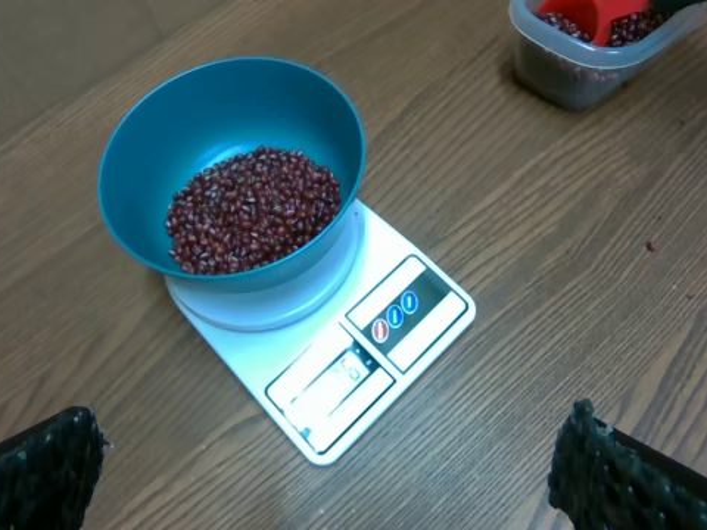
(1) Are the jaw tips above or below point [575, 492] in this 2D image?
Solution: above
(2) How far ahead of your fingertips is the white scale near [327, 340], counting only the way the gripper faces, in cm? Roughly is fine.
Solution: 20 cm
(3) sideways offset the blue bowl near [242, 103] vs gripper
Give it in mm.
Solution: left: 69 mm
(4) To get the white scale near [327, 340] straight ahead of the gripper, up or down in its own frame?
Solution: down
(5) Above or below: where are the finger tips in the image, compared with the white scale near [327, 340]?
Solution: below
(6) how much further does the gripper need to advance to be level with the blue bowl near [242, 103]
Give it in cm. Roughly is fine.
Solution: 30 cm
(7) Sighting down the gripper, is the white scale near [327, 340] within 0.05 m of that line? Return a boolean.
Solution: false
